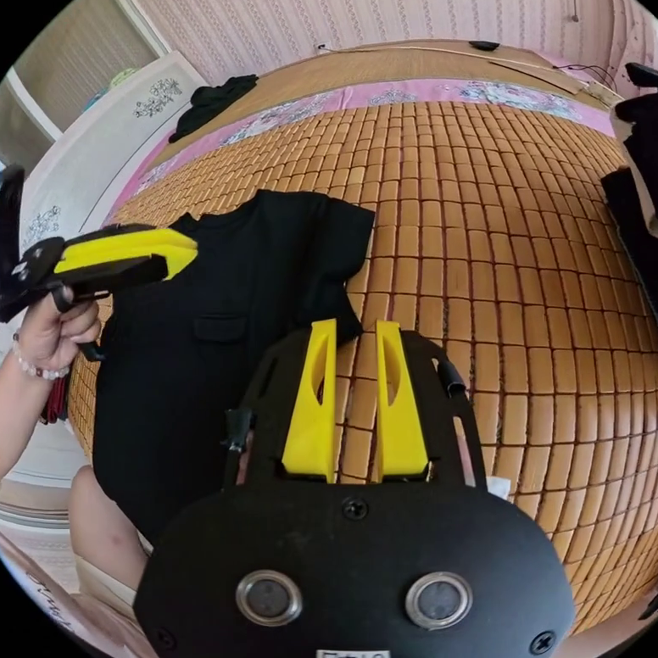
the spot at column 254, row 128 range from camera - 18 inches
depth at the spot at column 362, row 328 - 8 inches
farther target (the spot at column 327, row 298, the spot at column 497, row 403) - the spot at column 327, row 298
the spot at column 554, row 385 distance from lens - 5 inches
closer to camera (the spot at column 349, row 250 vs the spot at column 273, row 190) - the spot at column 349, row 250
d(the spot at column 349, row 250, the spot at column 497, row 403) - 7 inches
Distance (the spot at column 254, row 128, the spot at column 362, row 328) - 24 inches
